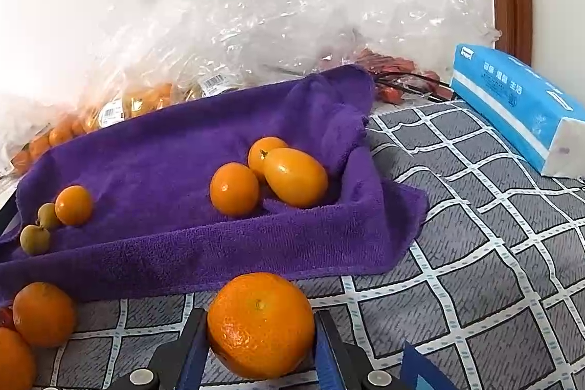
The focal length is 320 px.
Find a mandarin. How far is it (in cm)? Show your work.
Location: (261, 325)
Edge pixels: (208, 332), (313, 320)
Size in pixels = √((313 − 208)² + (332 − 320)²) = 106 px
Actual size ≈ 3.7 cm
Distance from the camera = focal length × actual size / size in pixels = 320 × 3.7 / 106 = 11.2 cm
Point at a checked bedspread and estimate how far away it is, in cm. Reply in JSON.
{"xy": [511, 279], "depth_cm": 11.5}
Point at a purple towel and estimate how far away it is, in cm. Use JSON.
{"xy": [163, 166], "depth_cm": 27.7}
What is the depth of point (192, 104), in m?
0.300
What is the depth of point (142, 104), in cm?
36.3
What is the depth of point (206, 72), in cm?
33.6
